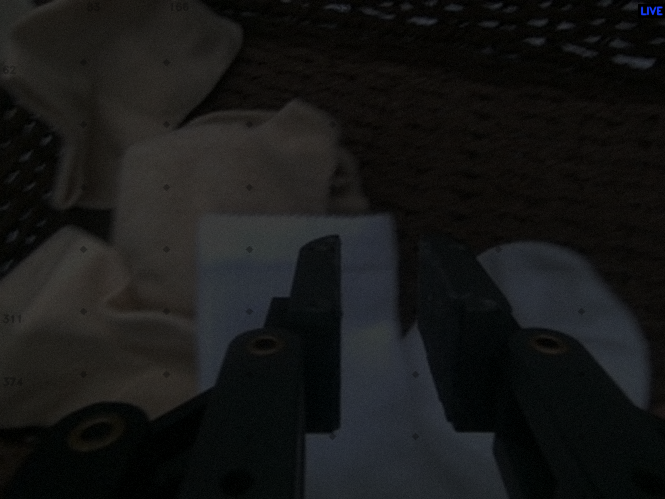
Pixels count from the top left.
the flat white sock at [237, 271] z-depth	15.0 cm
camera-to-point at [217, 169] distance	16.5 cm
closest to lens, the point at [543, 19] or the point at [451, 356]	the point at [451, 356]
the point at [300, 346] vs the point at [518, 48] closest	the point at [300, 346]
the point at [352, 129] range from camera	22.4 cm
